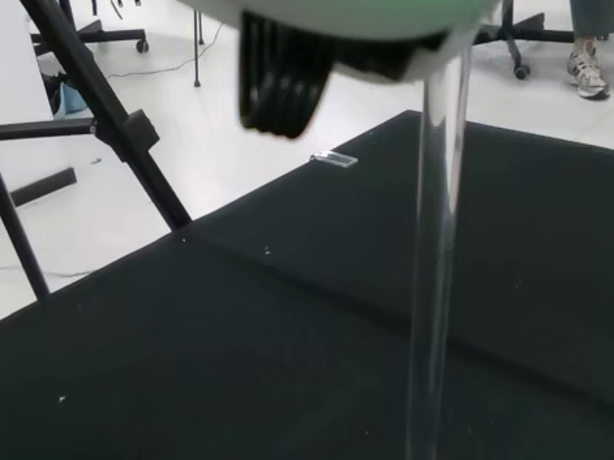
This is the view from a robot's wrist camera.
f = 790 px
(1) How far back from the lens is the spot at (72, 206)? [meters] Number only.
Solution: 2.45
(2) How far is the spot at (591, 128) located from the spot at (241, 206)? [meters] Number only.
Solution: 2.24
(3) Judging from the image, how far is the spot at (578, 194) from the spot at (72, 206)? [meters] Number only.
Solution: 2.02
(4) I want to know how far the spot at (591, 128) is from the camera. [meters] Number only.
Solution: 2.66
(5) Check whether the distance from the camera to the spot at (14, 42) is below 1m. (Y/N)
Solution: N
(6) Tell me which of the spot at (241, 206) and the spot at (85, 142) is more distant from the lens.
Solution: spot at (85, 142)
